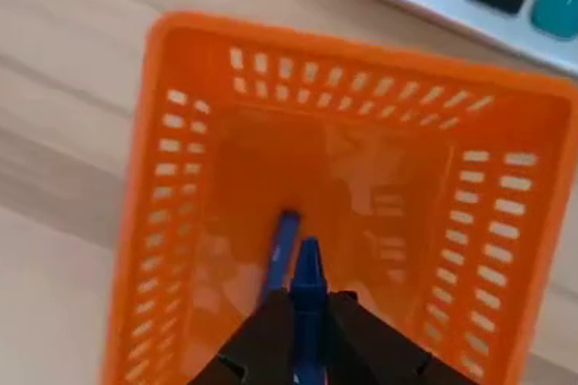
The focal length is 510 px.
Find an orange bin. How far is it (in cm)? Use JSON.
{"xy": [171, 260], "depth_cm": 16.6}
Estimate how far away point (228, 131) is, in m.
0.183
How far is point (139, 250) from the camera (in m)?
0.140
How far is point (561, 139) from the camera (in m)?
0.130
